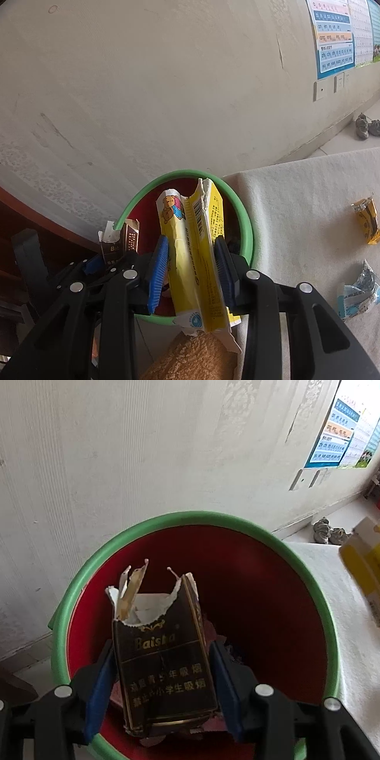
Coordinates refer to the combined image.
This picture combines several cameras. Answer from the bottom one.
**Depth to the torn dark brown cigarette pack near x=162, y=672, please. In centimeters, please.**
Its depth is about 10.2 centimeters.

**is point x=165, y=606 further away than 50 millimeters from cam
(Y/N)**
Y

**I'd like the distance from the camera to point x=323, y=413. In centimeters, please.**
Maybe 49.7 centimeters.

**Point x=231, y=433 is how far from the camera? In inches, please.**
I'd estimate 15.2 inches.

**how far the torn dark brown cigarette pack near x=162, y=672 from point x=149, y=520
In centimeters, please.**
They're about 15.2 centimeters apart.

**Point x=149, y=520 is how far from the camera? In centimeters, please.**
The depth is 21.9 centimeters.

